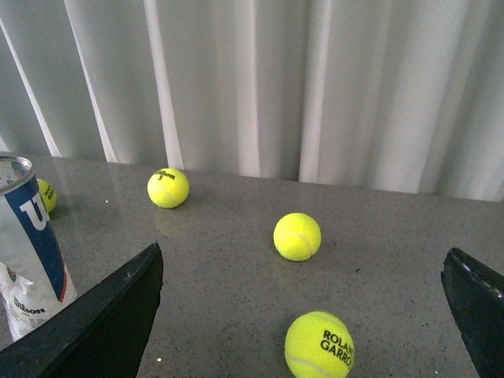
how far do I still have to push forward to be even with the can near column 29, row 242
Estimated 12.3 centimeters.

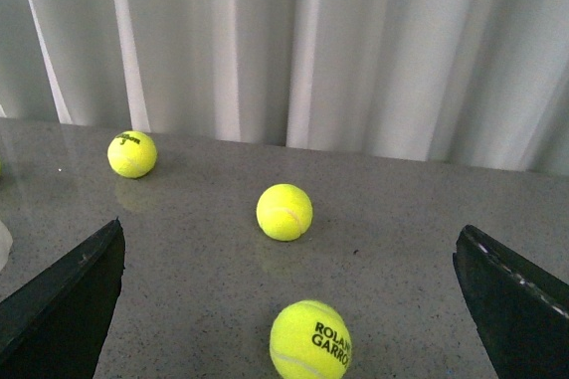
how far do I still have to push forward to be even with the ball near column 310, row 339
Estimated 12.0 centimeters.

